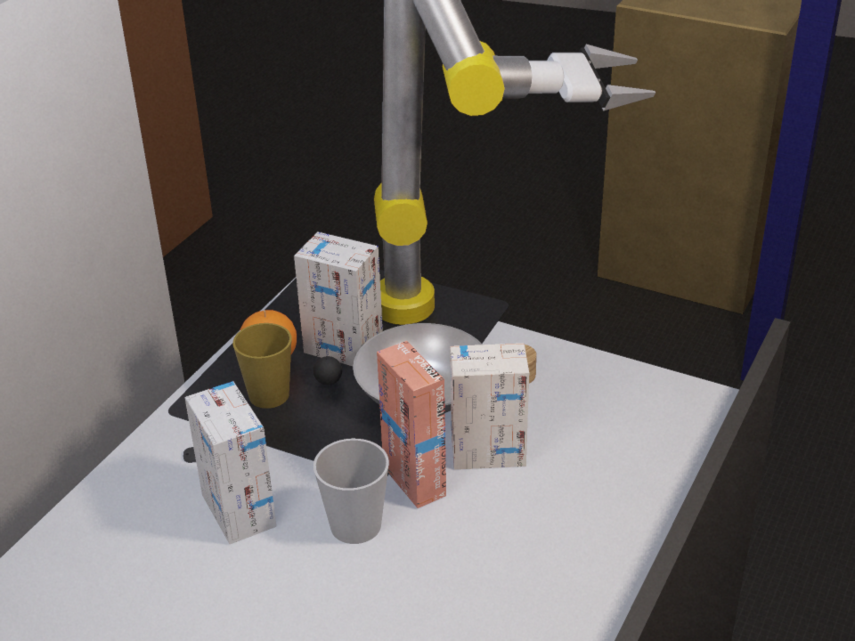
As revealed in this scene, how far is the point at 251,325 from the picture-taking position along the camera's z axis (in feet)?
5.536

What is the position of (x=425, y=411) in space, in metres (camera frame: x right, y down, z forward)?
(-0.003, 0.105, 1.452)

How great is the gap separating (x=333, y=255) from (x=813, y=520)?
1360 mm

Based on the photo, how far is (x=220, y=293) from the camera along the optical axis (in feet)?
10.720

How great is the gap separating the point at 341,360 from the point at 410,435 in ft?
1.034

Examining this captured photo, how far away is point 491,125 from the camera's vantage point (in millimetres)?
3983

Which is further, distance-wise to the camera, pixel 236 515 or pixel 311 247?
pixel 311 247

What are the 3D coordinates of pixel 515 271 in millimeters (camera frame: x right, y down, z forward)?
(231, -128, 3318)

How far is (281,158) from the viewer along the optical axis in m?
3.844

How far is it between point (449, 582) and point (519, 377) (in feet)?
0.838

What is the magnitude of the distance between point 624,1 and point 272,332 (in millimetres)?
1531

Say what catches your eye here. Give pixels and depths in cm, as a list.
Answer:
- cup [265, 370]: 164.6 cm

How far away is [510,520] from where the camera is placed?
1.518 m

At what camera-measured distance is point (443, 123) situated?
4.005 m

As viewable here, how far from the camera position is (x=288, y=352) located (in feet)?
5.429

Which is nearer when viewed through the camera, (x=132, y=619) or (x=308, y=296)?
(x=132, y=619)

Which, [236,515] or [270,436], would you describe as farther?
[270,436]

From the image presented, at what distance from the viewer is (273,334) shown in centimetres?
169.4
